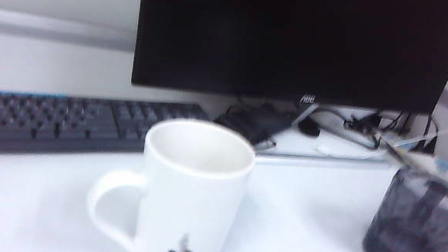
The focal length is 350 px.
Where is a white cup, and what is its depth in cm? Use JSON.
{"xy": [198, 162], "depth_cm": 31.5}
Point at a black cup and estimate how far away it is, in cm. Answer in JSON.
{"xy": [411, 236], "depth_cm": 34.1}
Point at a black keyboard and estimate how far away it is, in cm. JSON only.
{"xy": [0, 122], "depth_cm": 41.7}
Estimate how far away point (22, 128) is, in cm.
41.5
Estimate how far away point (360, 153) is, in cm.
63.1
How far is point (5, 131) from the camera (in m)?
0.402
